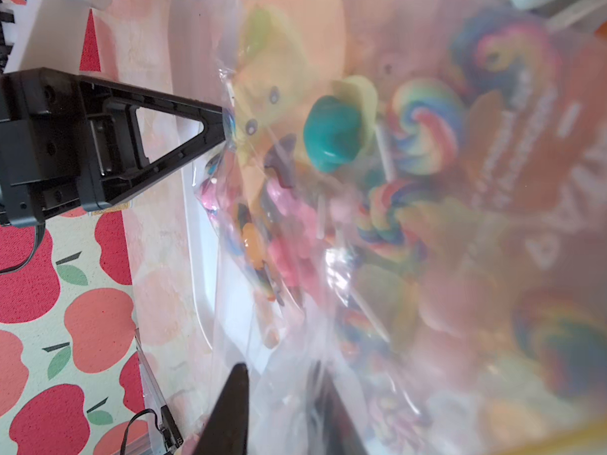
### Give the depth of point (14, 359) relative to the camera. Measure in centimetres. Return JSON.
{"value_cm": 61.0}

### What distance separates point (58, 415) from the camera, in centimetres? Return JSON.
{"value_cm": 69.7}

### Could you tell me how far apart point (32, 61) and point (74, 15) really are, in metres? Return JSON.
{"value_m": 0.033}

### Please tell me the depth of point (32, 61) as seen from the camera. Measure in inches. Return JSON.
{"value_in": 5.6}

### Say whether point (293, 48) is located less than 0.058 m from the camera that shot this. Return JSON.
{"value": false}

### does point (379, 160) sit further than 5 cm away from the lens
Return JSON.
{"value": true}

